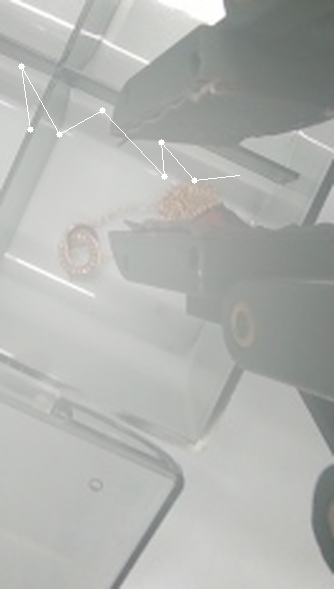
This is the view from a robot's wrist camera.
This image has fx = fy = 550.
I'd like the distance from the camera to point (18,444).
15.8 centimetres
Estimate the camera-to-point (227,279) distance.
7.7 centimetres
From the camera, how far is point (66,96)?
13.5 centimetres
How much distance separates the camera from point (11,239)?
14.5 centimetres
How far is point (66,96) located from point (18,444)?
9.8 centimetres
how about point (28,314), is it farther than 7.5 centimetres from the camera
Yes
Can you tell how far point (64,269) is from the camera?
14.8 centimetres
